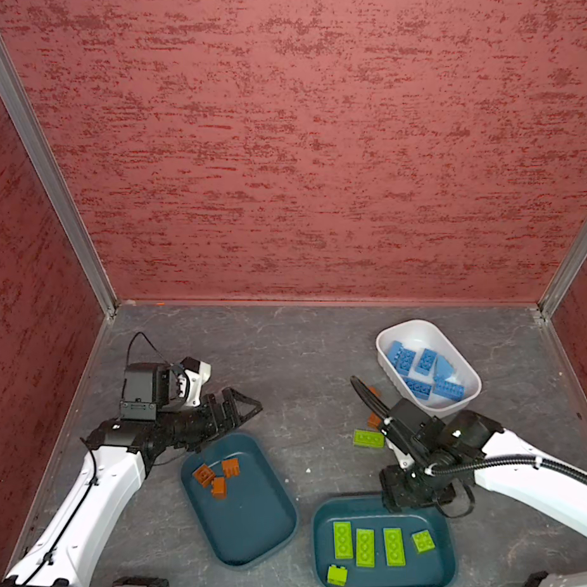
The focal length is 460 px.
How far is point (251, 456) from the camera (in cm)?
93.8
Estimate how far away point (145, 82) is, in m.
0.846
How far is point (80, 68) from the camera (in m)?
0.835
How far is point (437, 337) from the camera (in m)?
1.114
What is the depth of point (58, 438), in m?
1.031
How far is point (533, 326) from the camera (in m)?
1.221
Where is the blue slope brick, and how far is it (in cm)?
(442, 368), 110.9 cm
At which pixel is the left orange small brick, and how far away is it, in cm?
(206, 476), 90.4 cm
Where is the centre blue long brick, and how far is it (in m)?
(424, 364), 1.099 m
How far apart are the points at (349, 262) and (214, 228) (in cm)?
34.5
